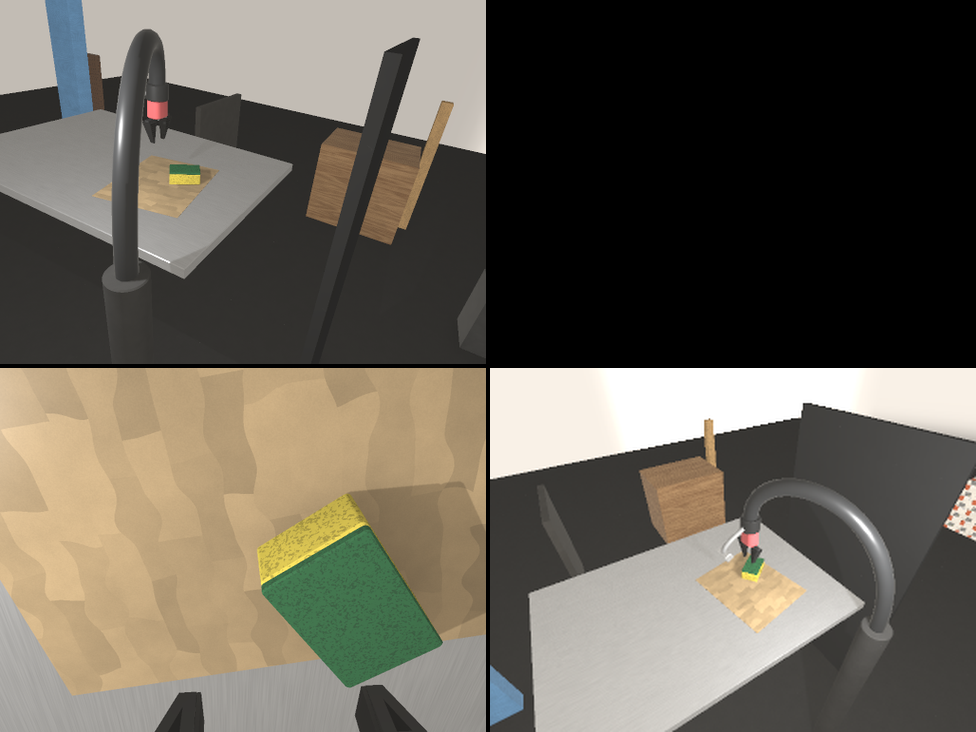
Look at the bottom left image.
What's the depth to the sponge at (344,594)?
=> 20.5 cm
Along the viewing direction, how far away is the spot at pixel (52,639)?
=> 27.0 cm
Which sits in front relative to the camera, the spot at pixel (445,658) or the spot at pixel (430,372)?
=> the spot at pixel (430,372)
